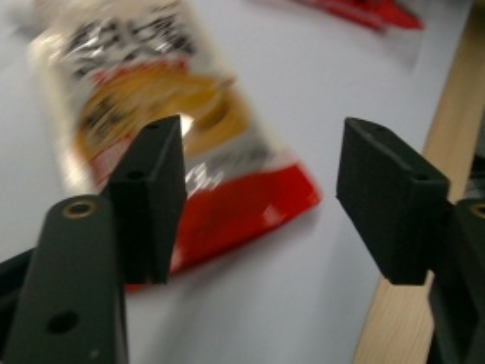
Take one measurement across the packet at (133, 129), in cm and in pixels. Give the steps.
True size ≈ 9.5 cm
Edge pixels: (65, 178), (225, 66)
Size in pixels = √((225 - 65)² + (178 - 66)²) = 195 px
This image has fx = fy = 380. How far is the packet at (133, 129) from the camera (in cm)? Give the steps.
Depth = focal length × true size / size in pixels = 380 × 9.5 / 195 = 18.5 cm
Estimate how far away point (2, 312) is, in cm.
6.5
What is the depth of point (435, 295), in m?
0.08
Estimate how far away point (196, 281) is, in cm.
14.0
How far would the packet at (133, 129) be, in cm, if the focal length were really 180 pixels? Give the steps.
Depth = focal length × true size / size in pixels = 180 × 9.5 / 195 = 8.8 cm
